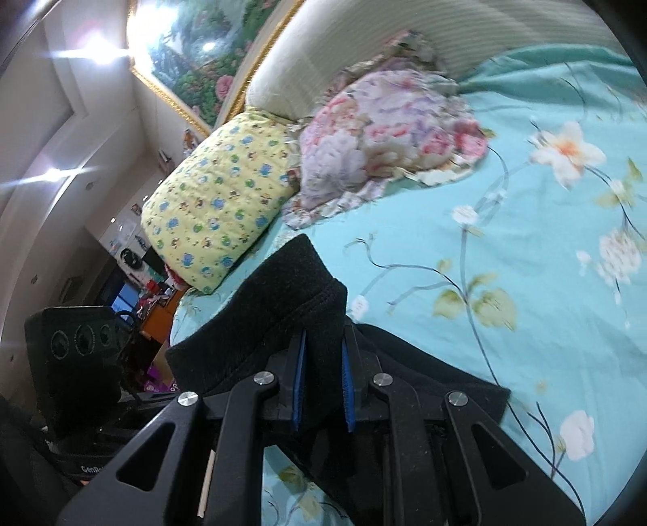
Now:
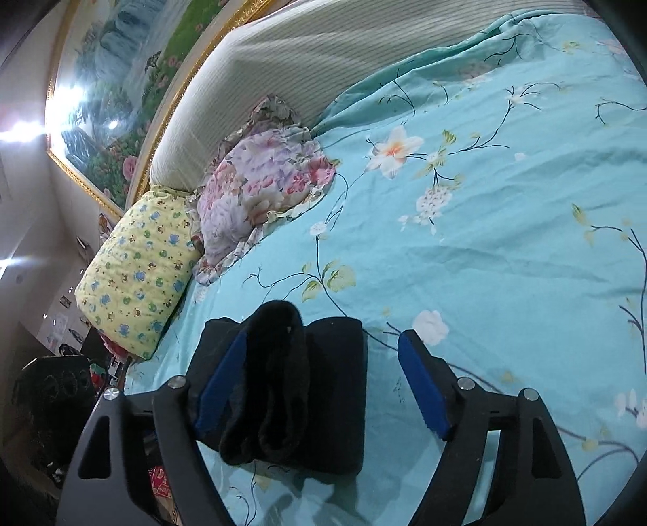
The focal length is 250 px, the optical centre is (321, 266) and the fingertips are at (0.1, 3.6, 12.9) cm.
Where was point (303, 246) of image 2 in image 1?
[441, 231]
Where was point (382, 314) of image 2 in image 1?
[535, 388]
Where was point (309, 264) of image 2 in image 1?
[449, 262]
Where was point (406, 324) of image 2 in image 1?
[557, 417]
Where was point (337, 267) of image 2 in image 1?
[491, 287]
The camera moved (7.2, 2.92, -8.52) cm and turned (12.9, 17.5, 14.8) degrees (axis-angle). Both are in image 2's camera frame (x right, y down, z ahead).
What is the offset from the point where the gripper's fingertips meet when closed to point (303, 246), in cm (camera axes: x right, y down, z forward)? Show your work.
Same point in image 1: (441, 231)
Lens distortion: too large to triangulate
Estimated depth ≈ 37.5 cm
Right of the camera = (x − centre x) × depth / focal length = (303 − 321) × 37.5 / 250 = -2.7 cm
Down from the camera = (y − centre y) × depth / focal length = (246 − 266) × 37.5 / 250 = -3.0 cm
Offset = (right, down, depth) − fingertips = (-2.7, -3.0, 37.5) − (0.1, 3.6, 12.9) = (-2.8, -6.6, 24.6) cm
Would closing now pinch that exact spot? no
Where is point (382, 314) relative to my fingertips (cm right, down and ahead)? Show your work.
Same point in image 1: (535, 388)
Lens distortion: too large to triangulate
Estimated depth ≈ 21.0 cm
Right of the camera ≈ 5.3 cm
Down from the camera ≈ 4.2 cm
Offset = (right, down, depth) − fingertips = (5.3, 4.2, 21.0) − (0.1, 3.6, 12.9) = (5.2, 0.6, 8.1) cm
Would closing now pinch that exact spot? no
